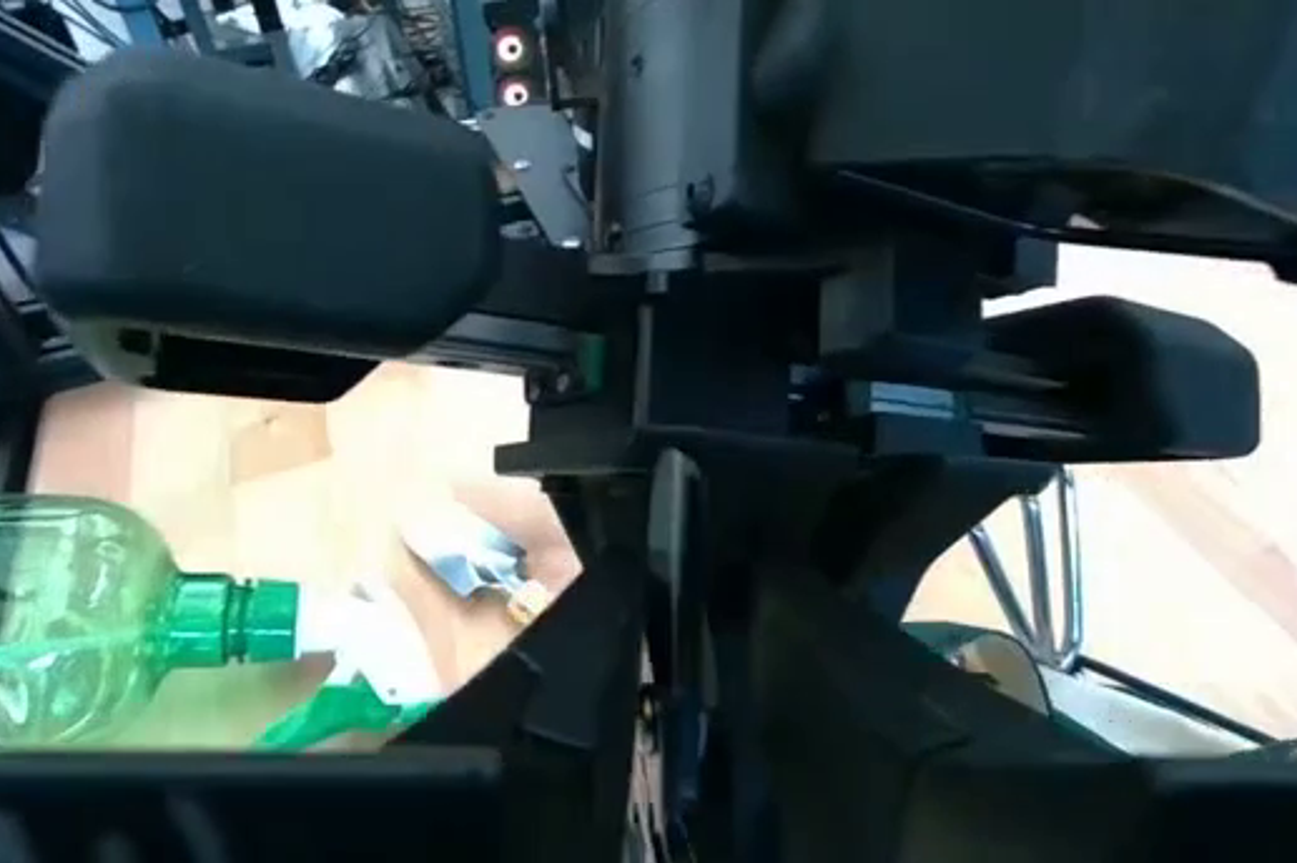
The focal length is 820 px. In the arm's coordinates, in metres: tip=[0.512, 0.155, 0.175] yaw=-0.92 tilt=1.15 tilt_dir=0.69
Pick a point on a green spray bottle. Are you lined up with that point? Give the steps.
Green spray bottle: pixel (26, 625)
Spot straight below the gripper: (702, 585)
Offset right in the image ≈ -0.210 m
Offset up in the image ≈ 0.077 m, ignoring height (the point only appears below the landing spot because of the viewpoint)
Image right, in the arm's axes = (cos(yaw), sin(yaw)) = (cos(-0.92), sin(-0.92)) = (0.606, -0.796)
Image up, in the arm's axes = (-sin(yaw), cos(yaw)) = (0.796, 0.606)
Move = offset right · image right + offset up · image up = -0.210 · (0.606, -0.796) + 0.077 · (0.796, 0.606) = (-0.066, 0.214) m
Goal = tip + move = (0.512, 0.155) + (-0.066, 0.214) = (0.446, 0.369) m
Distance to move = √((-0.066)² + 0.214²) = 0.224 m
Lined up (within 0.02 m)? 0.224 ≥ 0.02, so no
